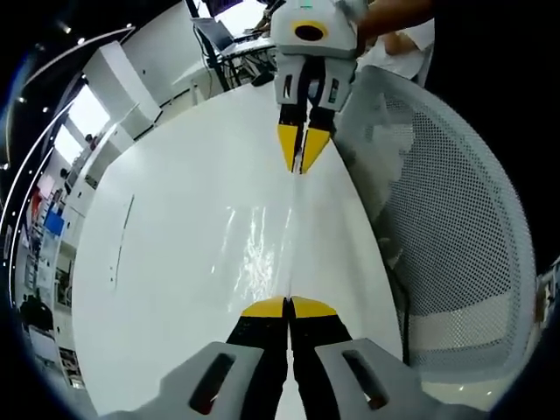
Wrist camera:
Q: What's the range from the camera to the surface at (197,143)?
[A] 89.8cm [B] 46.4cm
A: B
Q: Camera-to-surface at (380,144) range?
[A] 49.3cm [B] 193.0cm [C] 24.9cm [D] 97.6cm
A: C
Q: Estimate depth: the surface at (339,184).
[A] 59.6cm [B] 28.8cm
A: B
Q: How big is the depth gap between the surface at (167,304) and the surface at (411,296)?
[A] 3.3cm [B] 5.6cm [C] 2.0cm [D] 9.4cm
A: B
